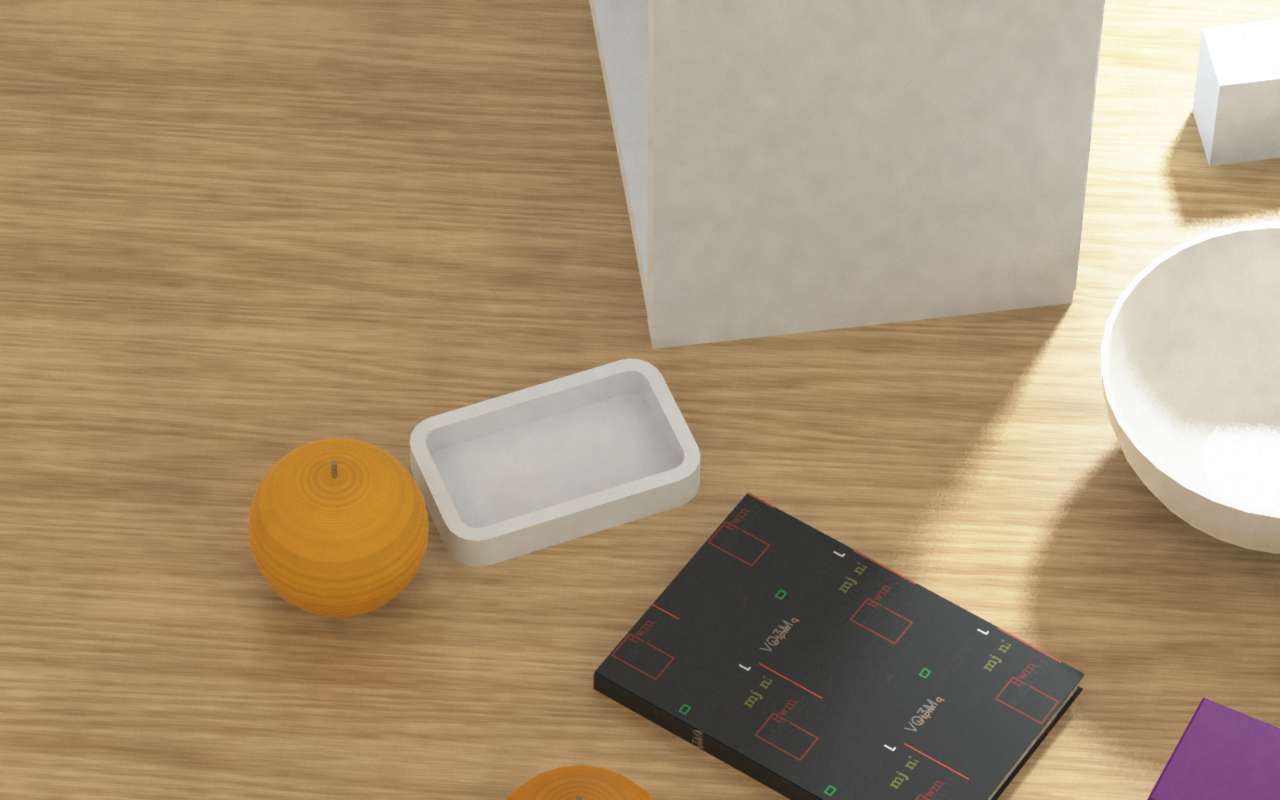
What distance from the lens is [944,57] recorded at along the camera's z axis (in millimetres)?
2327

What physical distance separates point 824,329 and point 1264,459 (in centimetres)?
21.7

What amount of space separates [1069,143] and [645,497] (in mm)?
253

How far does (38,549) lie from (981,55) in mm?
485

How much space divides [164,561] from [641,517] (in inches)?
8.63

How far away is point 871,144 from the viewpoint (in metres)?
2.366

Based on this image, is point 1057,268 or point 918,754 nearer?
point 918,754

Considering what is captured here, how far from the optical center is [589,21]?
2589 mm

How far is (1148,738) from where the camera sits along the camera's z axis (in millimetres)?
2317

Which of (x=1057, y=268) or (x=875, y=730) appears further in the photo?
(x=1057, y=268)

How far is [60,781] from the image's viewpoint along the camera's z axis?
2.302 meters

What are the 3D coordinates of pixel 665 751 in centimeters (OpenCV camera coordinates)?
(1.1, 15.6, 231.2)

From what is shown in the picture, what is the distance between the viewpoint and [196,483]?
2407 millimetres

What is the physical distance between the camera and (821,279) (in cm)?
243.5

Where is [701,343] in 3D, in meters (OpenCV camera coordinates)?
(0.029, -0.027, 2.459)

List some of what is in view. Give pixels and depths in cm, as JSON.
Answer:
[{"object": "tray", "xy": [554, 462], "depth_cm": 241.1}]

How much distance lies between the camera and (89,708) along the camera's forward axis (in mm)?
2327
